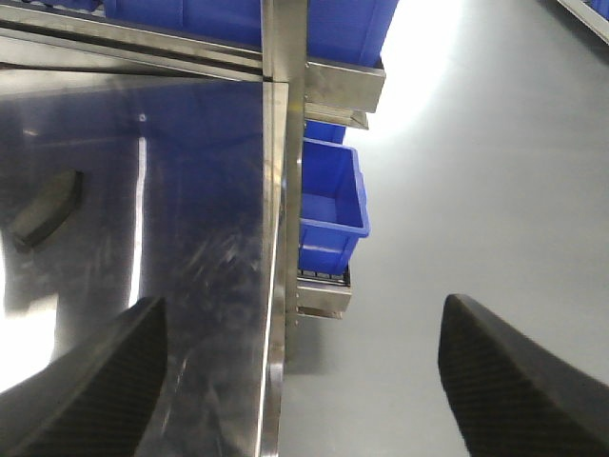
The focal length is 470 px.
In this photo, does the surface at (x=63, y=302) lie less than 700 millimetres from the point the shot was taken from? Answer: Yes.
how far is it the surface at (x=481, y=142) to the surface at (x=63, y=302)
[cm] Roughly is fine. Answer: ~203 centimetres.
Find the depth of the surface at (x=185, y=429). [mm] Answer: ~333 millimetres.
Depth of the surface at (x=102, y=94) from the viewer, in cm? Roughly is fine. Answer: ~67 centimetres.
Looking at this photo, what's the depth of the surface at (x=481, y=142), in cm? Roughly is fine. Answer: ~213 centimetres.
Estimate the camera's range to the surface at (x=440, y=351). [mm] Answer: ~121 millimetres.
